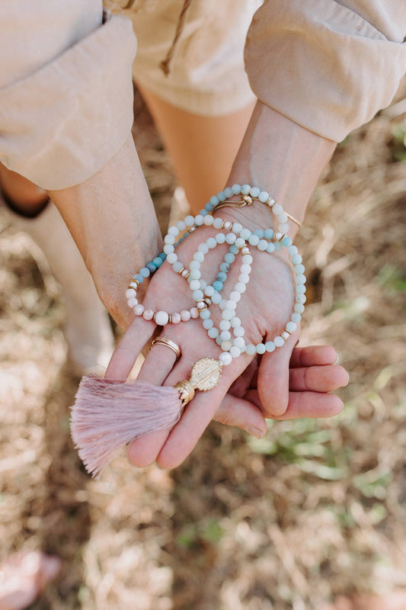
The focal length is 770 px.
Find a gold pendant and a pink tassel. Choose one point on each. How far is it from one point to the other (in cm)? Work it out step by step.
Gold pendant: pixel (199, 379), depth: about 48.8 cm
Pink tassel: pixel (118, 417), depth: about 47.8 cm
Offset in the image plane: about 5.5 cm
Depth offset = 48.8 - 47.8 = 1.0 cm
Straight-line distance = sqrt(offset in the image plane^2 + depth offset^2) = sqrt(5.5^2 + 1.0^2) = 5.6 cm
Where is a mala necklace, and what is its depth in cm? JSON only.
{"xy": [167, 404], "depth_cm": 47.8}
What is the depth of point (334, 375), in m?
0.505
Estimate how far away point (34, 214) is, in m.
0.653
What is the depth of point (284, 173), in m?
0.531
